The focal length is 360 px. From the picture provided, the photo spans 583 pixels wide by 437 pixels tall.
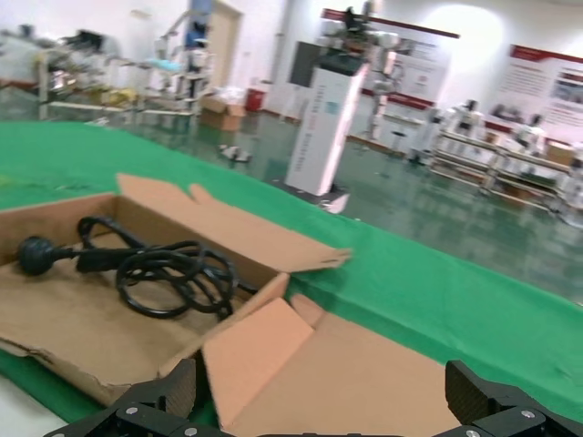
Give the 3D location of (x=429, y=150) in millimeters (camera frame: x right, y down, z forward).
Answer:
(2198, -1133, 5751)

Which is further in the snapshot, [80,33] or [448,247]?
[80,33]

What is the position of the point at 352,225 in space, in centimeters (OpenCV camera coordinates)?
(11.4, 0.9, 68.5)

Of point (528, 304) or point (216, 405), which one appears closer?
point (216, 405)

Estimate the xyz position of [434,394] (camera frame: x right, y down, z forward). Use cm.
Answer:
(12.8, 15.8, 32.0)

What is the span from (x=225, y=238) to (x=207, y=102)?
5.456m

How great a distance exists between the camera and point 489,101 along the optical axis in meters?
5.509

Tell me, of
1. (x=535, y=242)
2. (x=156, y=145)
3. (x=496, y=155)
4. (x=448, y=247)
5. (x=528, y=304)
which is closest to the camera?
(x=528, y=304)

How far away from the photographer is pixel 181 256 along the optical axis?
324mm

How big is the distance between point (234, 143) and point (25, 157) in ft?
14.251

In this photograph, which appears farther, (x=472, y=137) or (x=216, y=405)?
(x=472, y=137)

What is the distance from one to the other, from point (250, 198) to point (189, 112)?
17.050ft

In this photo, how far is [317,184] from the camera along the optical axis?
2570 millimetres

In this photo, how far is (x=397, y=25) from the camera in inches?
218.91

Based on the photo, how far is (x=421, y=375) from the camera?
1.119ft

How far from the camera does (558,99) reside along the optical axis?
5.184 m

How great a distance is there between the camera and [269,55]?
603.0 centimetres

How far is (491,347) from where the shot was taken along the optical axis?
0.425m

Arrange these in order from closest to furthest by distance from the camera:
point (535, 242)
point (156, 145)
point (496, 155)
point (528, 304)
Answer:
point (528, 304) → point (156, 145) → point (535, 242) → point (496, 155)

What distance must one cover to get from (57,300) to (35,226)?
9.1 centimetres

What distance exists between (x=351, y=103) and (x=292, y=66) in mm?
4028

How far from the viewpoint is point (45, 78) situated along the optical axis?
12.908 feet

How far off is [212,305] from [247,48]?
639.6 centimetres
